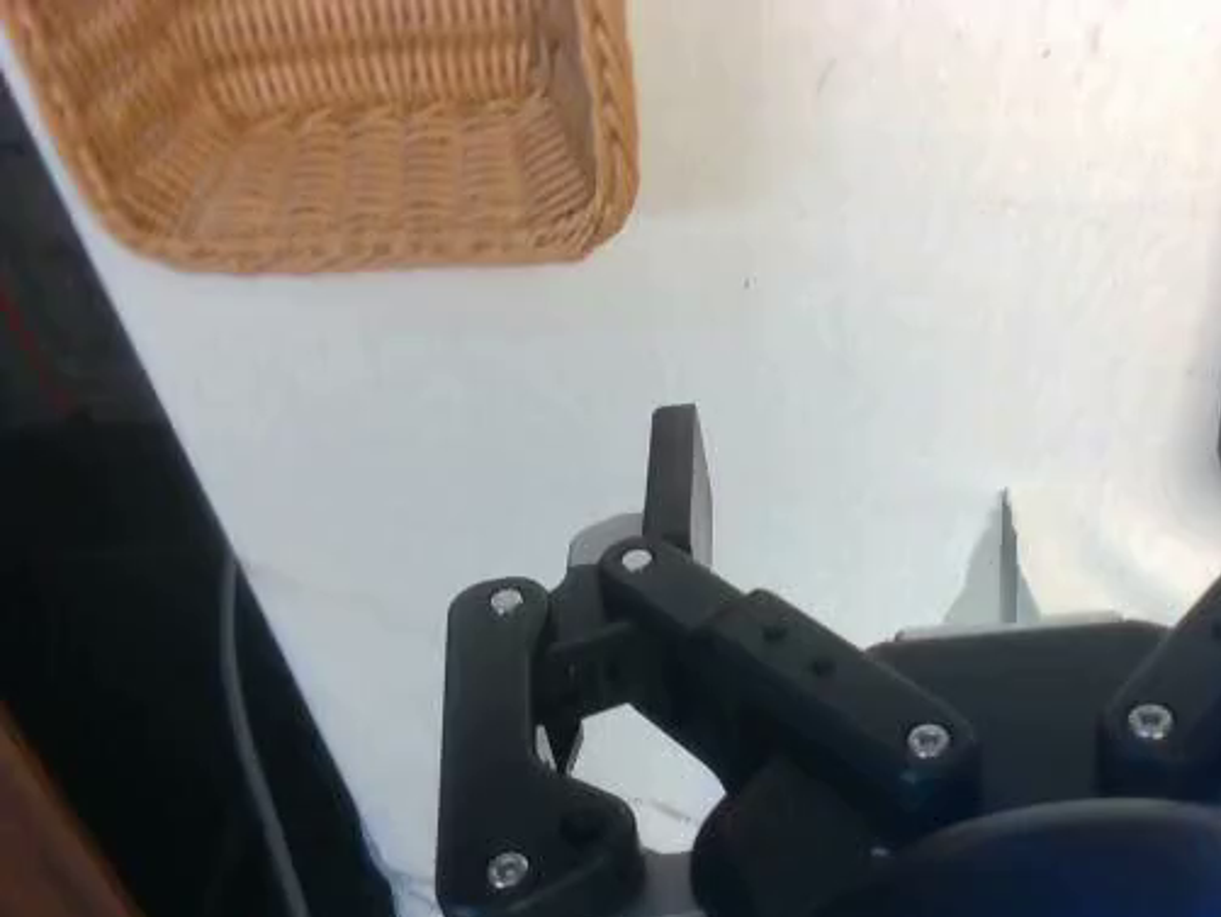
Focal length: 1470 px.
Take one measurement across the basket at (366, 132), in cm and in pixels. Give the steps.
True size ~ 19.6 cm
Edge pixels: (52, 137), (638, 137)
Size in pixels = 638 - 52 = 586 px
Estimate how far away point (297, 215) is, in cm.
54.2
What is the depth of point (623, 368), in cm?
65.2
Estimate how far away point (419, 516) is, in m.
0.719
